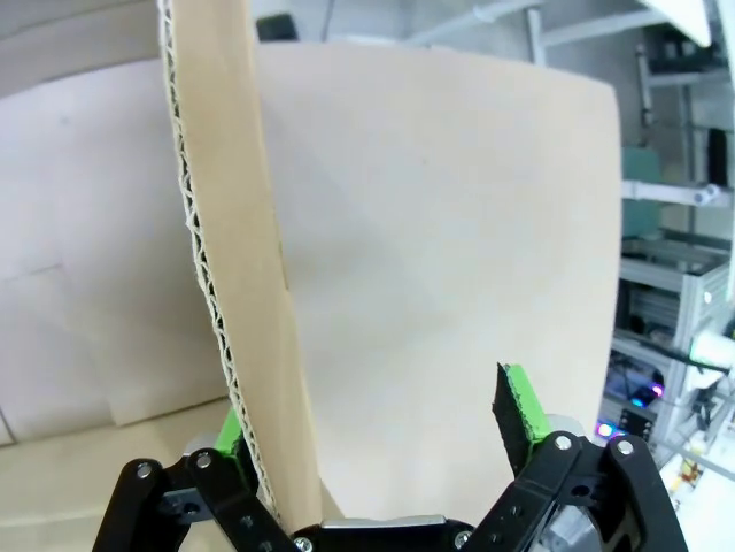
Could you check if pixel <108, 240> is closer to the camera than 30 cm? (yes/no) Answer: Yes.
i need the depth for pixel <125, 41> Answer: Around 20.4 cm.
What depth does the camera see pixel <515, 526> at? Answer: Around 6.9 cm.
What's the depth of pixel <569, 360> in this frame? Answer: Around 46.4 cm.
How far do you reckon pixel <515, 526> is from pixel <471, 500>? Answer: Around 43.9 cm.
Pixel <597, 186> — depth? Answer: Around 42.6 cm.
What is the distance between the camera and pixel <471, 500>? Answer: Around 44.4 cm.
